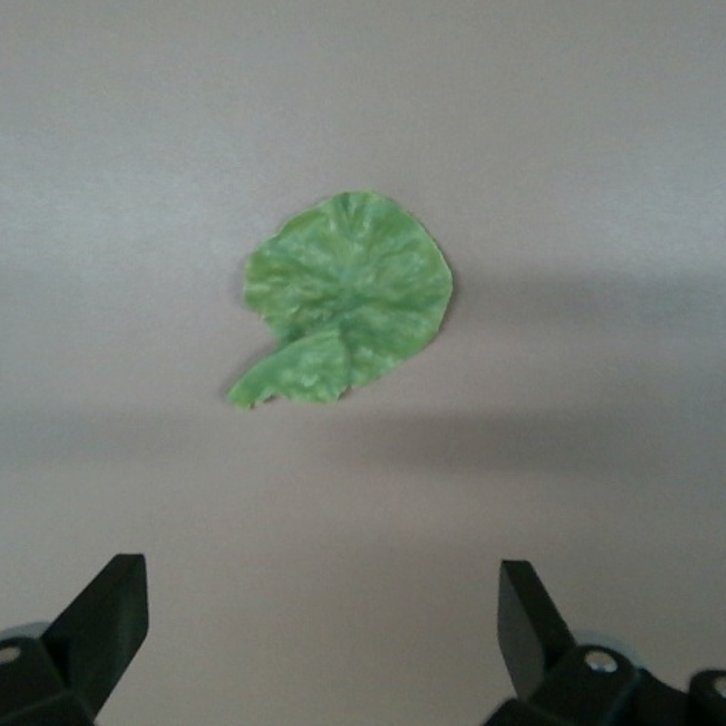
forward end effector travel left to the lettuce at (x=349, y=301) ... 7.6 inches
